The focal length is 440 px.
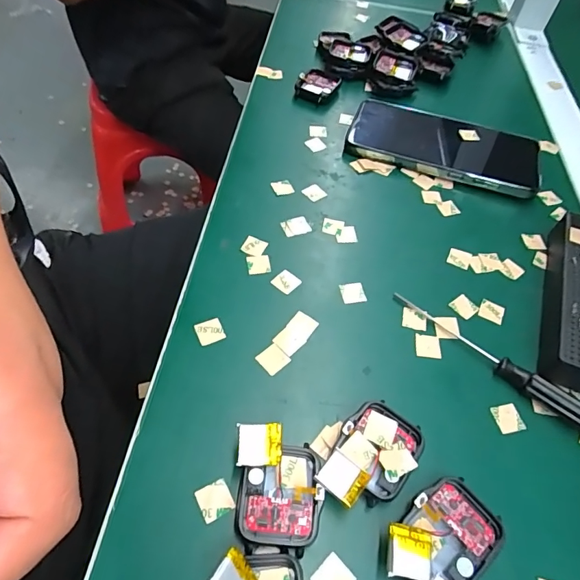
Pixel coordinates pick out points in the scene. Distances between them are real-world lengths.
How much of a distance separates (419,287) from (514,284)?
73 mm

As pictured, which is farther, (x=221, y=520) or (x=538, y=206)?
(x=538, y=206)

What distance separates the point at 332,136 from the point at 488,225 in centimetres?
15.5

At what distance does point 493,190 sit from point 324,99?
178mm

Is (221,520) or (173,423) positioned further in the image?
(173,423)

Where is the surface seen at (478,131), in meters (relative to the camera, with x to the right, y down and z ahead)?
(0.168, -0.142, 0.389)

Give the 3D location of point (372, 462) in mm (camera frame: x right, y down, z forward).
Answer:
(42, 87, 220)

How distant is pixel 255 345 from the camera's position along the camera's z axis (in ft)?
0.859

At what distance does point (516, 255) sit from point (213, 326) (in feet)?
0.748

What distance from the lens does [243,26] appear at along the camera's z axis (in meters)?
1.015

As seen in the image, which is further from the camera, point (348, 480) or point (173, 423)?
point (173, 423)

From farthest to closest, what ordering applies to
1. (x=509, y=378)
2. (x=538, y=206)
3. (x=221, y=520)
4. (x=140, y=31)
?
(x=140, y=31) → (x=538, y=206) → (x=509, y=378) → (x=221, y=520)

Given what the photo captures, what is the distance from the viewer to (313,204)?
339 mm

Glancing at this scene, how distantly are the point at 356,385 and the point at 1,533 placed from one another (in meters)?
0.177

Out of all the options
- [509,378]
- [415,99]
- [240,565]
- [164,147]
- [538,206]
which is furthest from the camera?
[164,147]

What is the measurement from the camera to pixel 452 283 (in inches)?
11.94

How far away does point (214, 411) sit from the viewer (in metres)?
0.236

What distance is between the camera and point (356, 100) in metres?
0.432

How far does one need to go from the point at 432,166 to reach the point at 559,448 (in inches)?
8.99

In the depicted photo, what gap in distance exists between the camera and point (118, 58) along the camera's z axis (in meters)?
0.732

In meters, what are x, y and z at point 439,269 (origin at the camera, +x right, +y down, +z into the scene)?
(0.106, -0.015, 0.310)

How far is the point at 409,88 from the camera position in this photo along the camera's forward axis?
0.438 m

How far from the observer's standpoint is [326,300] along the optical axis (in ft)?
0.936
